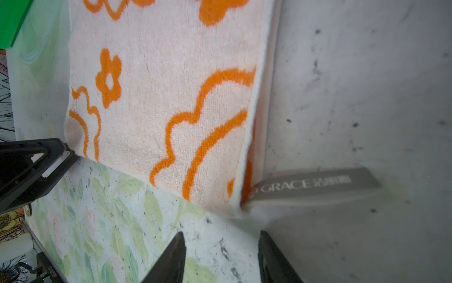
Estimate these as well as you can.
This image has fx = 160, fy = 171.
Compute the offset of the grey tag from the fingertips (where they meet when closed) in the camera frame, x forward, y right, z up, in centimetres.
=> [-2.3, 5.6, 3.6]
